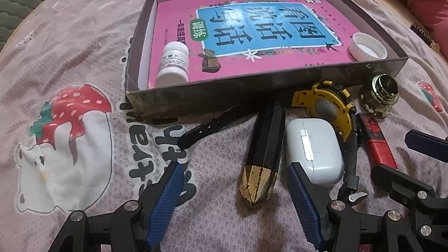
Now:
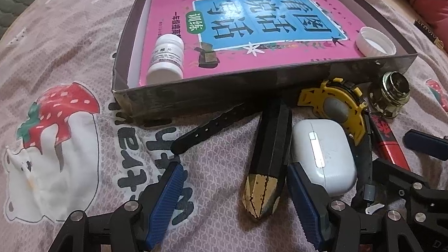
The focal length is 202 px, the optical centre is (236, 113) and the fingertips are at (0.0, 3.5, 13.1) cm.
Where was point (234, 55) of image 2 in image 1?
[234, 61]
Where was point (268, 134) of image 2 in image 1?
[263, 131]
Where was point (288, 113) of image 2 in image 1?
[282, 113]
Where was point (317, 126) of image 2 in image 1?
[308, 124]
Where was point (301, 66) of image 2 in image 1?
[294, 71]
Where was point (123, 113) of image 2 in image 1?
[134, 112]
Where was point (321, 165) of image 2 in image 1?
[311, 159]
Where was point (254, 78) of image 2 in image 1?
[251, 82]
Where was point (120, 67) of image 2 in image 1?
[131, 71]
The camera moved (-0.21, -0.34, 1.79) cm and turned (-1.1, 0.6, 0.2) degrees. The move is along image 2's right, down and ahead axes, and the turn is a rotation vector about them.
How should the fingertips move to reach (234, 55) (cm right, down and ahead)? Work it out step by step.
Match in image 1: (234, 61)
Lens distortion: small
With the camera's turn undone = (234, 61) rotated by (1.1, -0.6, -0.2) degrees = (232, 57)
Disparity in x = 232 - 234 = -2 px, too small to triangulate
Depth ≈ 17.3 cm
Right of the camera = (x - centre x) * depth / focal length = (234 - 236) * 17.3 / 202 = -0.2 cm
Down from the camera = (y - centre y) * depth / focal length = (55 - 113) * 17.3 / 202 = -5.0 cm
Offset = (right, down, depth) - fingertips = (-0.2, -5.0, 17.3) - (0.0, 3.5, 13.1) = (-0.2, -8.5, 4.2) cm
Between the fingers? no
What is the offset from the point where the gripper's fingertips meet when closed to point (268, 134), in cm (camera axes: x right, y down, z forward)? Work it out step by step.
Match in image 1: (263, 131)
Lens distortion: small
With the camera's turn undone = (263, 131) rotated by (1.1, -0.6, -0.2) degrees = (261, 127)
Disparity in x = 261 - 268 = -7 px, too small to triangulate
Depth ≈ 12.9 cm
Right of the camera = (x - centre x) * depth / focal length = (268 - 236) * 12.9 / 202 = 2.0 cm
Down from the camera = (y - centre y) * depth / focal length = (134 - 113) * 12.9 / 202 = 1.3 cm
Offset = (right, down, depth) - fingertips = (2.0, 1.3, 12.9) - (0.0, 3.5, 13.1) = (2.0, -2.2, -0.2) cm
Between the fingers? no
